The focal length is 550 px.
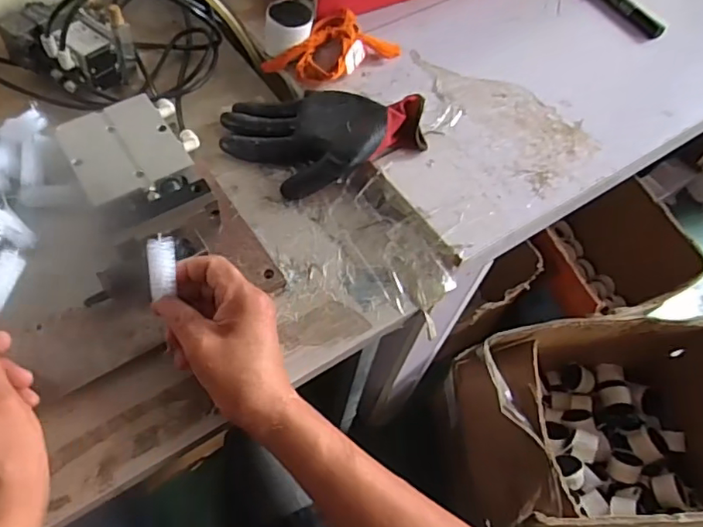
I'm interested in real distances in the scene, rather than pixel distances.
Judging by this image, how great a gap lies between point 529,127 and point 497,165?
71 mm

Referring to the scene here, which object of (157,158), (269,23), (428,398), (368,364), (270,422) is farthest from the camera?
(428,398)

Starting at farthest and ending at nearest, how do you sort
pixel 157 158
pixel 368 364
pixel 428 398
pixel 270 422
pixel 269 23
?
pixel 428 398 > pixel 368 364 > pixel 269 23 > pixel 157 158 > pixel 270 422

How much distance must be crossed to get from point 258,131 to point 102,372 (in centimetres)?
29.2

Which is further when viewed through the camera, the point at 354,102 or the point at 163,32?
the point at 163,32

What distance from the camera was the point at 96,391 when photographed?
42.9 centimetres

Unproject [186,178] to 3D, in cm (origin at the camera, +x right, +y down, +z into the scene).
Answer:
(-15.6, -8.0, 51.0)

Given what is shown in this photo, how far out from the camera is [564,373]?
1.132 metres

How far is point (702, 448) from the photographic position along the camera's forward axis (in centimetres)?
102.9

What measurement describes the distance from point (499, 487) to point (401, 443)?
13.19 inches

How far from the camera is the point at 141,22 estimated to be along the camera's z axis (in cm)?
68.9

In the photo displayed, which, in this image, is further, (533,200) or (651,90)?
(651,90)

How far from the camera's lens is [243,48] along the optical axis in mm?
626

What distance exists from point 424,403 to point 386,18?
773mm

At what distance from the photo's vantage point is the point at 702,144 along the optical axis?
1.511 meters

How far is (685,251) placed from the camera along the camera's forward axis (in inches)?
44.42

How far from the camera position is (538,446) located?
820 mm

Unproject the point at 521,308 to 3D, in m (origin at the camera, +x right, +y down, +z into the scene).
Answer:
(0.348, 0.094, 1.186)

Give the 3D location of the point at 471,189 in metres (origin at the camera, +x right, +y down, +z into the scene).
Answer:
(0.115, -0.071, 0.555)

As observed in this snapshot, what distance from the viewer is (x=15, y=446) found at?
326 millimetres

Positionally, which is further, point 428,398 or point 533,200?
point 428,398

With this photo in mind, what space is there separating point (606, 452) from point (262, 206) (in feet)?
2.669

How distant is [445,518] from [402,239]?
24.4 centimetres
